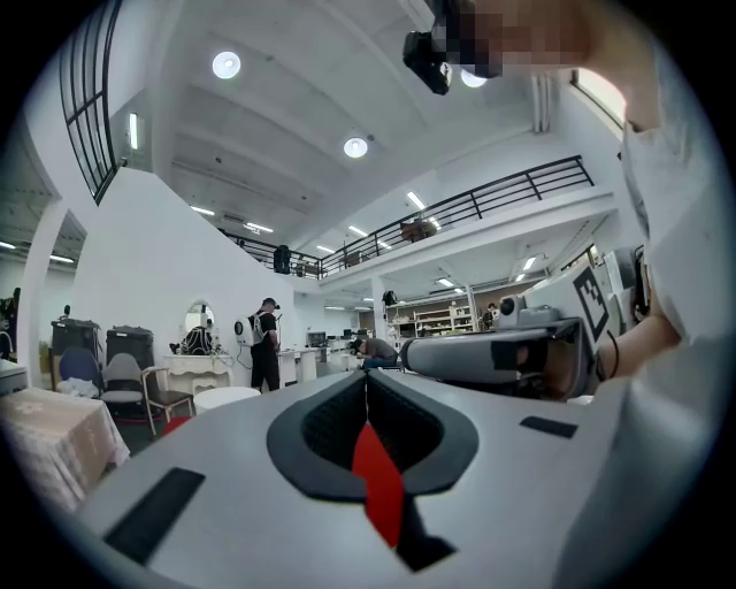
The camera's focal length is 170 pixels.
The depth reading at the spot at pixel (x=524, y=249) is 10.4 feet.
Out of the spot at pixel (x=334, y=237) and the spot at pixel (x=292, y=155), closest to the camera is the spot at pixel (x=292, y=155).
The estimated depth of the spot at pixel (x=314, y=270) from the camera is 18.7 feet.
